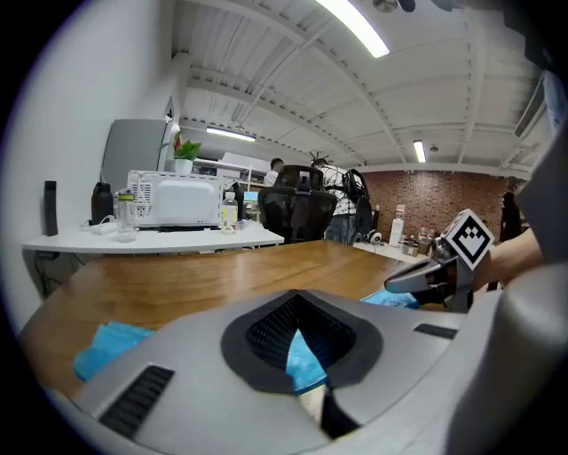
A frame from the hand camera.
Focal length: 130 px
**Question:** i need the depth for pixel (353,203)
(A) 901 millimetres
(B) 450 millimetres
**Answer:** (A) 901 millimetres

**Question:** What is the distance between the camera and pixel (203,166)?
(A) 4682 millimetres
(B) 1373 millimetres
(C) 3111 millimetres
(D) 2067 millimetres
**Answer:** (C) 3111 millimetres

**Question:** Work out how much farther pixel (298,199) lies from the camera than pixel (403,267) does.
(A) 858 millimetres
(B) 3874 millimetres
(C) 1823 millimetres
(D) 403 millimetres
**Answer:** (D) 403 millimetres

**Question:** Please compare pixel (171,243) and pixel (296,145) and say which is nearer to the camera.
(A) pixel (171,243)
(B) pixel (296,145)
**Answer:** (A) pixel (171,243)

**Question:** From the camera, how far is pixel (343,146)?
(A) 7463 millimetres
(B) 10876 millimetres
(C) 5120 millimetres
(D) 3513 millimetres
**Answer:** (D) 3513 millimetres

**Question:** I need the actual distance from pixel (171,243) to pixel (296,145), not the on-screen one.
(A) 4422 millimetres
(B) 8885 millimetres
(C) 2201 millimetres
**Answer:** (A) 4422 millimetres

